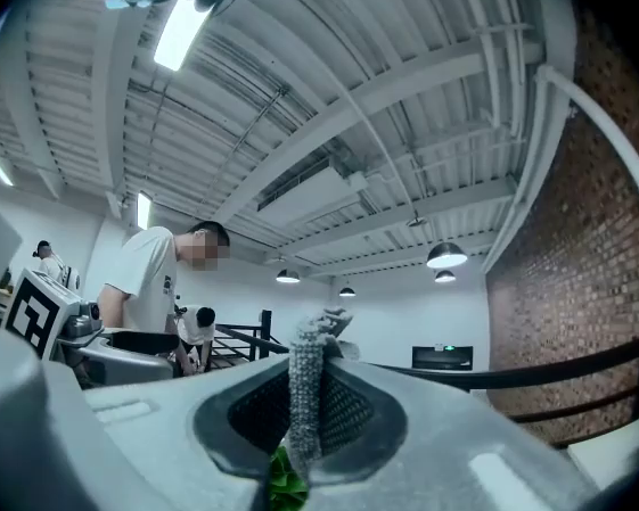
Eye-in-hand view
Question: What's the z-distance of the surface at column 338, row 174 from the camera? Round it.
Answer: 6 feet.

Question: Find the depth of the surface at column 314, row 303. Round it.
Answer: 19 feet.

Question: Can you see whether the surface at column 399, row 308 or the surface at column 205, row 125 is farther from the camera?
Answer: The surface at column 399, row 308.

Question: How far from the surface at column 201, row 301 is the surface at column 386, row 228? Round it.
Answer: 14 feet.

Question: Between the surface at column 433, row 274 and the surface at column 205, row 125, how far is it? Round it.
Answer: 20 feet.

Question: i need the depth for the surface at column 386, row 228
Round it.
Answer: 9 feet.

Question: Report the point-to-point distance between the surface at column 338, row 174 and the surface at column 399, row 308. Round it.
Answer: 16 feet.

